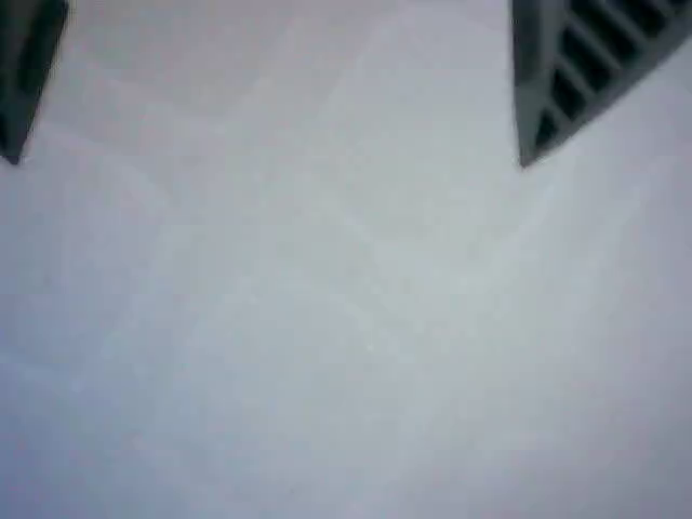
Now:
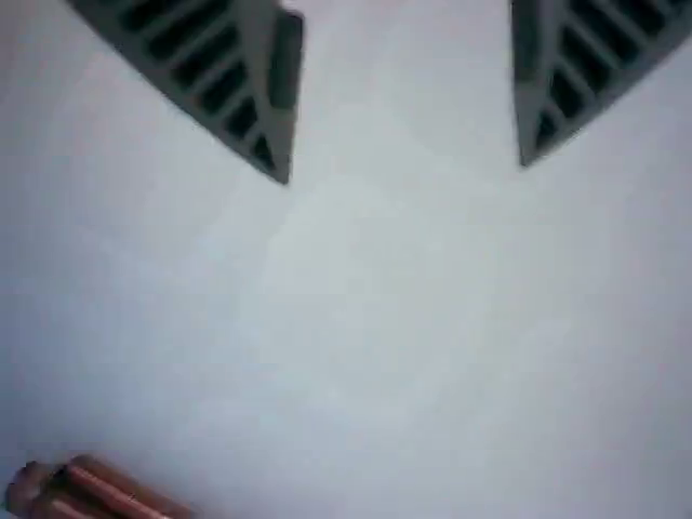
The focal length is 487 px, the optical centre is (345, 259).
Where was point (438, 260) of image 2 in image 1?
[466, 204]
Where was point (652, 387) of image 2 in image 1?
out of view
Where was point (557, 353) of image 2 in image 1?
[595, 310]
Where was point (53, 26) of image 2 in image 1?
out of view
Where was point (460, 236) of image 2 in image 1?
[492, 176]
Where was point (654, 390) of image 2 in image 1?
out of view
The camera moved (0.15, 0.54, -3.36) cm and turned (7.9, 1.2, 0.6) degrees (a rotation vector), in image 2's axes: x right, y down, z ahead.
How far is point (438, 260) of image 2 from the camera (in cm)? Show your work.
Match in image 1: (466, 204)
Lens distortion: small
Corrected for the turn = (466, 204) rotated by (-7.9, -1.2, -0.6) degrees = (454, 270)
Parallax in x = 454 - 438 = 16 px
Pixels from centre = 454 - 345 = 109 px
Depth = (focal length * move right - pixels from centre * move ahead) / parallax = (487 * 0.15 - 109 * (-3.36)) / 16 = (73.05 - (-366.24)) / 16 = 439.29 / 16 = 27.5 cm
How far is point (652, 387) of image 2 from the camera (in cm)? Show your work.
Match in image 1: out of view, so can't triangulate
Depth: about 28.0 cm
